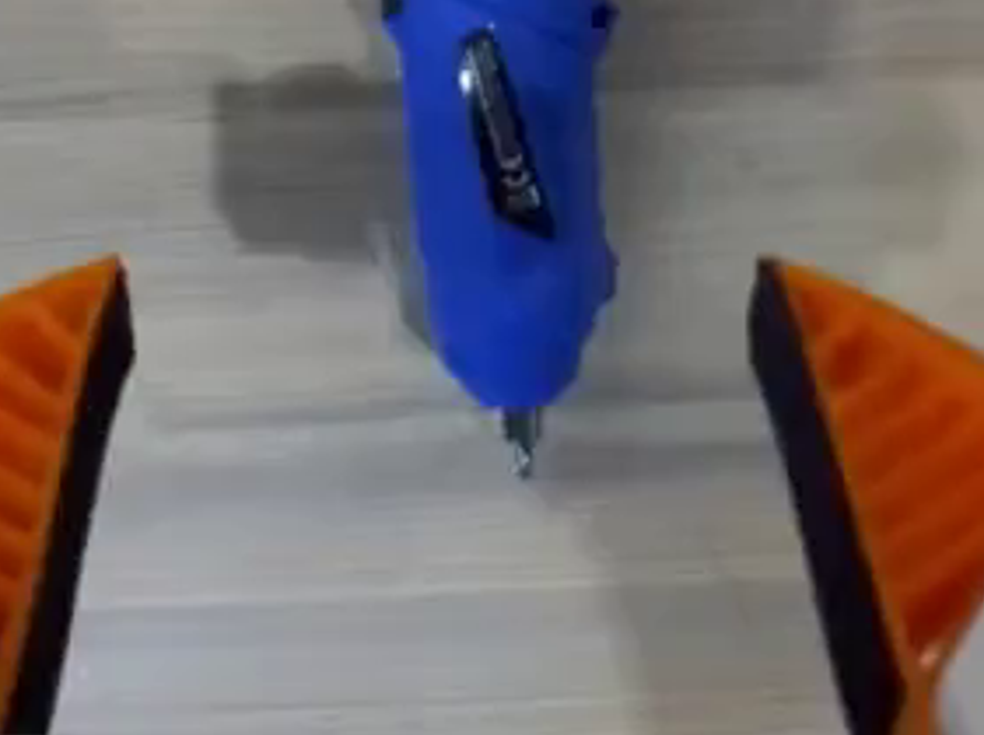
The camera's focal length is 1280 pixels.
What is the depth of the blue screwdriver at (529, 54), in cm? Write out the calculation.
True span ≈ 4.7 cm
Opposite edges: (401, 68), (603, 47)
Span in the image = √((603 − 401)² + (68 − 47)²) = 203 px
Distance from the camera = focal length × true span / span in the image = 1280 × 4.7 / 203 = 29.6 cm
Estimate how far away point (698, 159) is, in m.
0.341
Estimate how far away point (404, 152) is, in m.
0.339
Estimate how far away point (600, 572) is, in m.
0.377
